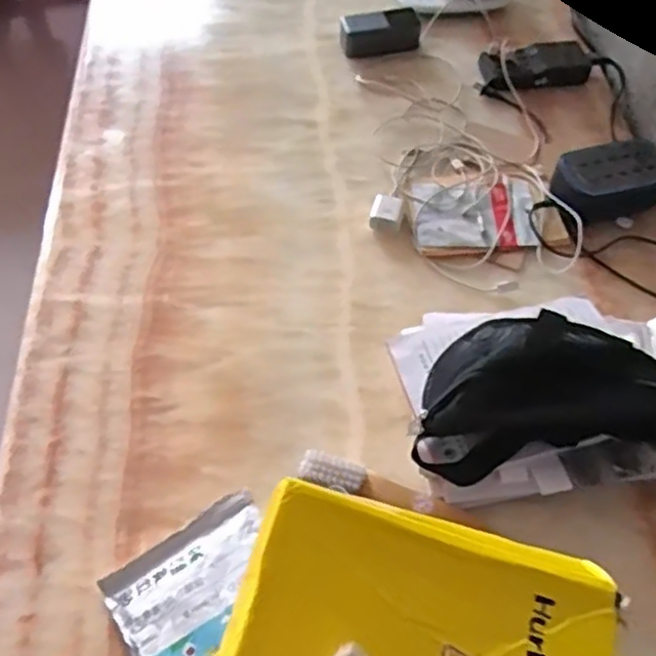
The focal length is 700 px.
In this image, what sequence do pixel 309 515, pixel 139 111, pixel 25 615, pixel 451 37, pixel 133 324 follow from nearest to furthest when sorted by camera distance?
pixel 309 515
pixel 25 615
pixel 133 324
pixel 139 111
pixel 451 37

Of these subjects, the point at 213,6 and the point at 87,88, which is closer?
the point at 87,88

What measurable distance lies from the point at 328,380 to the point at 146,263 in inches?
12.01

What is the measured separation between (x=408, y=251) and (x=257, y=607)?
26.50 inches

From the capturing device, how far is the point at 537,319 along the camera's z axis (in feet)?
2.745

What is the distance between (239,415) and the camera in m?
0.812

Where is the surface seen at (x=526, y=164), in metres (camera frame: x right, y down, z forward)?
(0.294, -0.242, 1.035)

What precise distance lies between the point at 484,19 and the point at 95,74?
0.653 m

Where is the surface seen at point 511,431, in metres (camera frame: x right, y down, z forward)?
(0.191, 0.107, 0.724)

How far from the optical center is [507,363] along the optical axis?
2.417ft

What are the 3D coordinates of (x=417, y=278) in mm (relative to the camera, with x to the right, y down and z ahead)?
(119, -66, 933)

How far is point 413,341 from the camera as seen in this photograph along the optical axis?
2.708 feet

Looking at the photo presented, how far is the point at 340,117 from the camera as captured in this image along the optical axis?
110.4 cm

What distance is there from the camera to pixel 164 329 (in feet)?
2.907

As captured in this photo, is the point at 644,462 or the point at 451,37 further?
the point at 451,37

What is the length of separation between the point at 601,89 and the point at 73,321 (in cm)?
89.7

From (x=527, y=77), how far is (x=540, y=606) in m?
0.952

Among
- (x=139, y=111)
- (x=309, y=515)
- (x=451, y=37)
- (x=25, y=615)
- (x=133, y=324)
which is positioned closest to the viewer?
(x=309, y=515)

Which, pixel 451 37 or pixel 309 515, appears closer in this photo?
pixel 309 515

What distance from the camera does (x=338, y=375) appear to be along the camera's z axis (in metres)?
0.843

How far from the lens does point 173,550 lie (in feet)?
2.308

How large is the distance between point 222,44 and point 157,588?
0.892 m

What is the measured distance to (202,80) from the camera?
113.7cm
